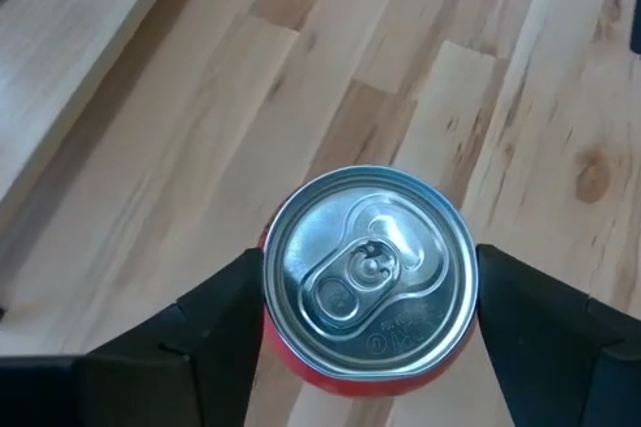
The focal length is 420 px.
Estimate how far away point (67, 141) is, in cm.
25.0
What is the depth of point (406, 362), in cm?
9.6
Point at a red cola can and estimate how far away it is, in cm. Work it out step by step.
Location: (372, 270)
Opposite edges: (366, 166), (373, 394)
Size in pixels = √((373 - 366)² + (394 - 166)²) = 228 px
Actual size ≈ 5.6 cm
Distance from the camera = focal length · actual size / size in pixels = 420 · 5.6 / 228 = 10.3 cm
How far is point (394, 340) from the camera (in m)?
0.098
